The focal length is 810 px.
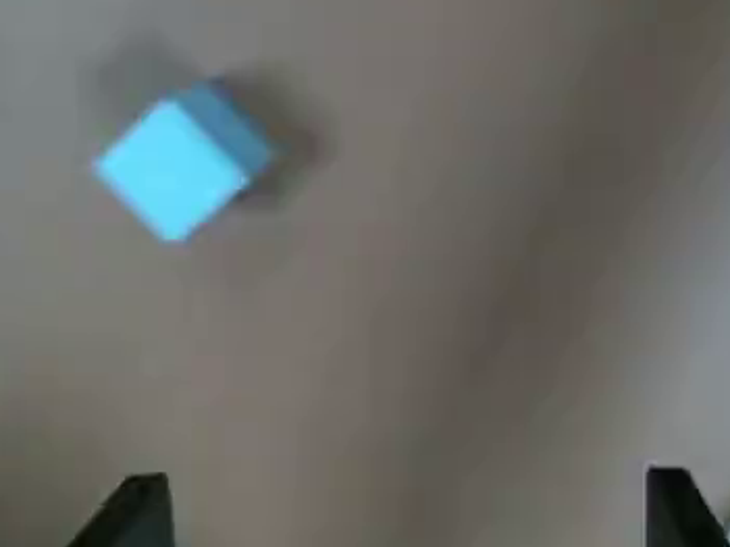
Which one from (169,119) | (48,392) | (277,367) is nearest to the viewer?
(169,119)

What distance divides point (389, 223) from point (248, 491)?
0.773ft

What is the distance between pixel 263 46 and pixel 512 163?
162 millimetres

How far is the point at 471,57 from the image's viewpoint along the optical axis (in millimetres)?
452

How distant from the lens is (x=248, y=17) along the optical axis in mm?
465

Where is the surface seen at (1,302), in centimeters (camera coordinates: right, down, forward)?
(-24.3, 1.8, 57.6)

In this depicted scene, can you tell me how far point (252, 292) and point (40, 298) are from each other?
14.6cm

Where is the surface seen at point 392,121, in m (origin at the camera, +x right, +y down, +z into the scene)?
(0.016, -0.091, 0.476)

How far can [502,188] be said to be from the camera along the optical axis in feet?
1.579

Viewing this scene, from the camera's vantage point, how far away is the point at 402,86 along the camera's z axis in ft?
1.529

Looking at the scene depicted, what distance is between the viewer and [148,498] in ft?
0.451

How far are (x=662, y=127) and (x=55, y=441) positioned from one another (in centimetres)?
47.3

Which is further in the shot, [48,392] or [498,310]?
[48,392]

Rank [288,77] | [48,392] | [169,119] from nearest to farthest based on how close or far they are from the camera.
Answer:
[169,119] → [288,77] → [48,392]

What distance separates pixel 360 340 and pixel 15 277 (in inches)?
9.18

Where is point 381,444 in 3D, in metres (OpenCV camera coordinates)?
(0.013, 0.117, 0.572)

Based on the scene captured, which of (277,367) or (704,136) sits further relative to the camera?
(277,367)

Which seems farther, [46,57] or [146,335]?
[146,335]

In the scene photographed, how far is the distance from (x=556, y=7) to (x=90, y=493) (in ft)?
1.568

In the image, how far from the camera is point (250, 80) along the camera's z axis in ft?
1.577

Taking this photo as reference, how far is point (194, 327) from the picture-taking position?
0.559m

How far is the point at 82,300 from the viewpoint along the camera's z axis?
565 mm

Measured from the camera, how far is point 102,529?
127 mm
